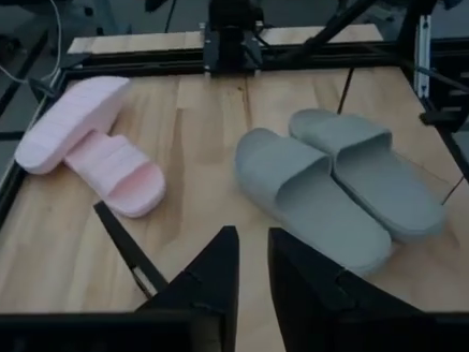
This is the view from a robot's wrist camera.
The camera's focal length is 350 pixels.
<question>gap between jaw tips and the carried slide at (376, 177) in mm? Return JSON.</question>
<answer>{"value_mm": 405}</answer>
